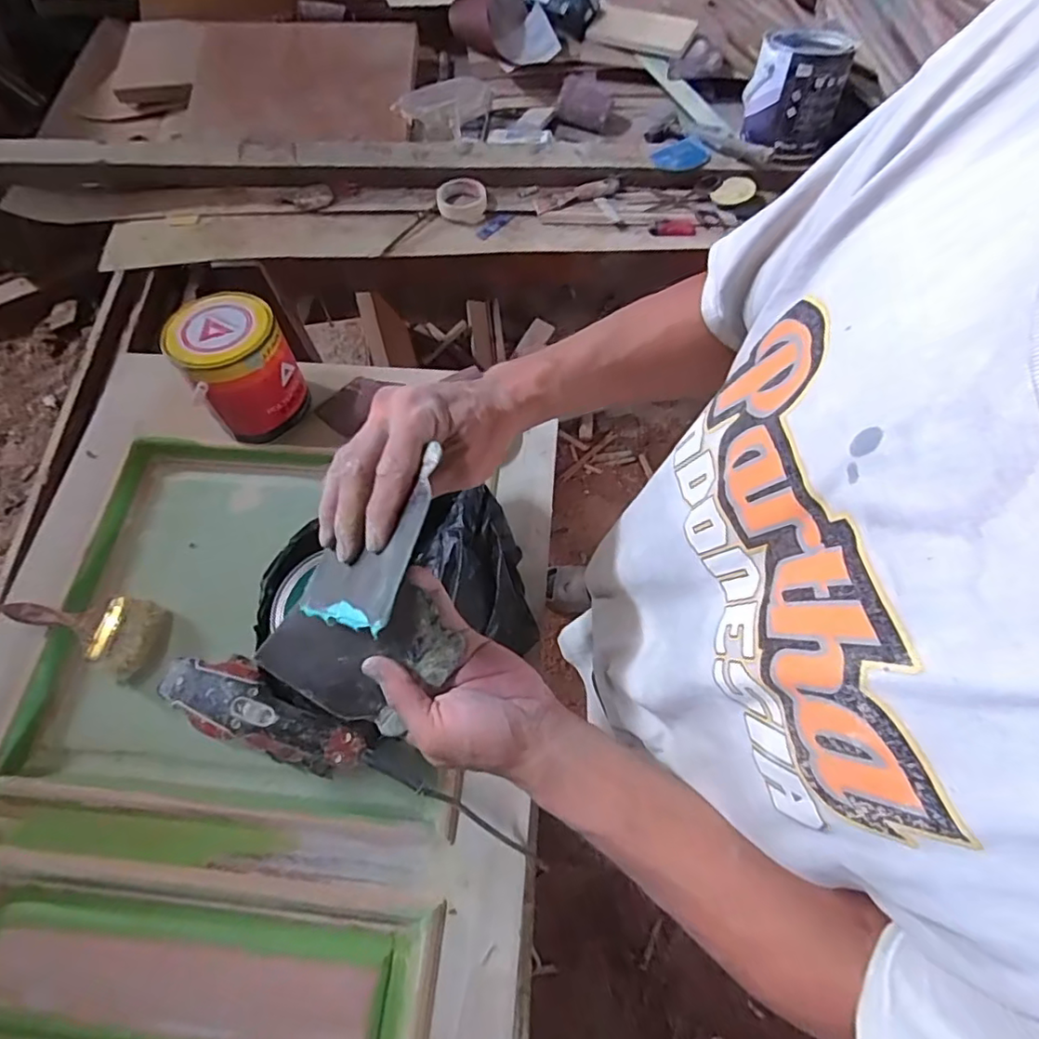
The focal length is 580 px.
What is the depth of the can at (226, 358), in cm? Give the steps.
Opposite edges: (188, 301), (290, 428)
Actual size: about 24.1 cm
Size in pixels = sqrt((290 - 188)^2 + (428 - 301)^2) = 163 px
Distance from the camera = focal length * actual size / size in pixels = 580 * 24.1 / 163 = 85.8 cm
